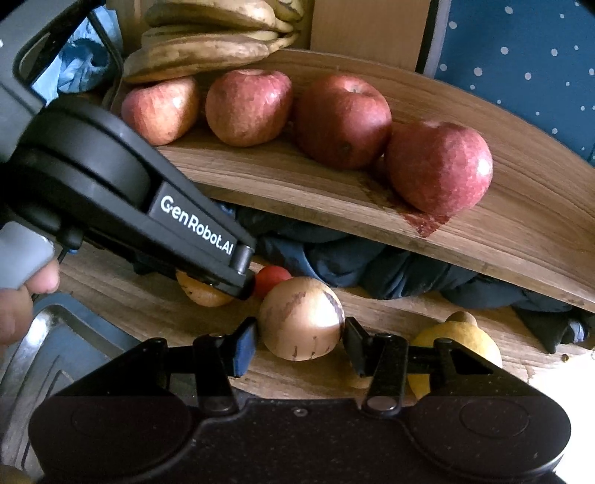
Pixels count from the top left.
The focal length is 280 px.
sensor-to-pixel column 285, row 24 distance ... 0.159 metres.
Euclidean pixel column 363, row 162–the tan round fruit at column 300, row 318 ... 0.107 metres.
